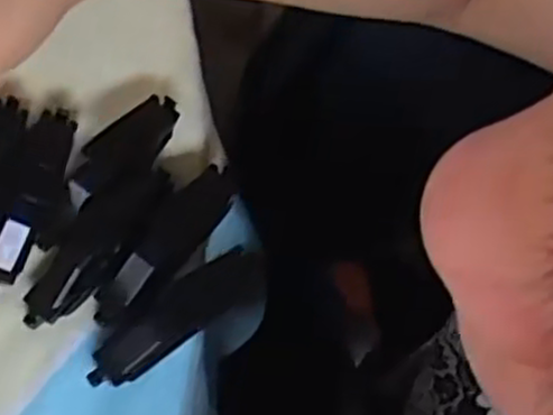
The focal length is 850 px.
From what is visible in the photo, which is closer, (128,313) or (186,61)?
(128,313)

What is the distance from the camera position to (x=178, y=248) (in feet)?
1.083

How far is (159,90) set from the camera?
373 mm

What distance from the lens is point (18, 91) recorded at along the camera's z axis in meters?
0.356

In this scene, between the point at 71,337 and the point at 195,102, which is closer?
the point at 71,337

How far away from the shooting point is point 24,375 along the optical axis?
12.52 inches

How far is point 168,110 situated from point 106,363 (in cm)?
11.1

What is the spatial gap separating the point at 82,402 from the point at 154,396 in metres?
0.029

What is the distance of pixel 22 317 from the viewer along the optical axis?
1.069 ft

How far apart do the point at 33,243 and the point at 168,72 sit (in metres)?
0.098

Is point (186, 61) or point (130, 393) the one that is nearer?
point (130, 393)

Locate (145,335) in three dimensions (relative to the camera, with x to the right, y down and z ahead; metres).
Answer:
(-0.050, 0.049, 0.320)

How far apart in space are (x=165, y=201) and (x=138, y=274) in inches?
1.23

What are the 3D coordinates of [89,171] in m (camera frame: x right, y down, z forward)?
(-0.076, -0.015, 0.339)

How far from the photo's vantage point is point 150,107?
1.177ft

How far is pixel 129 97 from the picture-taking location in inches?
14.61

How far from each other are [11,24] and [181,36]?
86 mm

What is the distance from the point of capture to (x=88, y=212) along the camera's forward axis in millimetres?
333

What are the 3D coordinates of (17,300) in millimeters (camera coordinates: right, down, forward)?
(-103, 37, 329)

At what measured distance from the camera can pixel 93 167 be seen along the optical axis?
13.39 inches
